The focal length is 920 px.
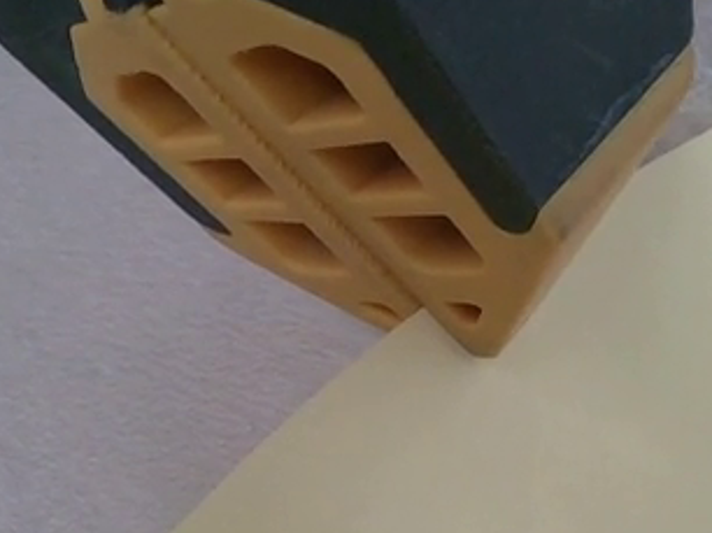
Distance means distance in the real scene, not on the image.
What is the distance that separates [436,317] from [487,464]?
0.147 ft

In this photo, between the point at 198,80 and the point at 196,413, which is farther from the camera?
the point at 196,413

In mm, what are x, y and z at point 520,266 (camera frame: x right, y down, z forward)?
(16, 0, 91)

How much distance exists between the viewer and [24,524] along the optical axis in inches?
5.44

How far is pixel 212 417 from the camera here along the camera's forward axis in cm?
15.1

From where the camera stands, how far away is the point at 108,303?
15.8 centimetres

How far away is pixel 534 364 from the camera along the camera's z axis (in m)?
0.161

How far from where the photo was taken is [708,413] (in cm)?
16.4

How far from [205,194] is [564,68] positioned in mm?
43

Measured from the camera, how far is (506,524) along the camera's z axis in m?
0.142

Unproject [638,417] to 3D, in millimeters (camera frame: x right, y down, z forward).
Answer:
(50, 27, 160)

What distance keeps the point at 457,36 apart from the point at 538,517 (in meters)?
0.096

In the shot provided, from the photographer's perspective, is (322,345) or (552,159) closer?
(552,159)

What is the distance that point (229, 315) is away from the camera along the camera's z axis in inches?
6.33

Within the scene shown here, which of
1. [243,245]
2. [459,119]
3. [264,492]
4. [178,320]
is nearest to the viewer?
[459,119]

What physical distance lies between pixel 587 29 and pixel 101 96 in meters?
0.048

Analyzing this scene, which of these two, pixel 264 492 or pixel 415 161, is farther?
pixel 264 492

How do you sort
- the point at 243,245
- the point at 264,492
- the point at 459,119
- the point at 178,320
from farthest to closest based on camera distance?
the point at 178,320 → the point at 264,492 → the point at 243,245 → the point at 459,119

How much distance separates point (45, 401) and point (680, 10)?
11.0 centimetres

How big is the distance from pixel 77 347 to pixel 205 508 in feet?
0.122

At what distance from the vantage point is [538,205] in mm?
82

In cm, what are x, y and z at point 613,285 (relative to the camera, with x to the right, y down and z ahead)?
(4.9, 0.4, 17.5)

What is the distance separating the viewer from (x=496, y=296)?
0.323 ft
